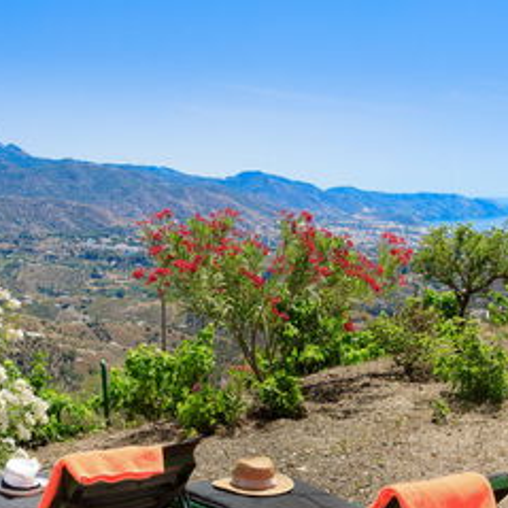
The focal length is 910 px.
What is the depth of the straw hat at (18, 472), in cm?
425.0
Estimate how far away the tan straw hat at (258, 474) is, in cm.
418.0
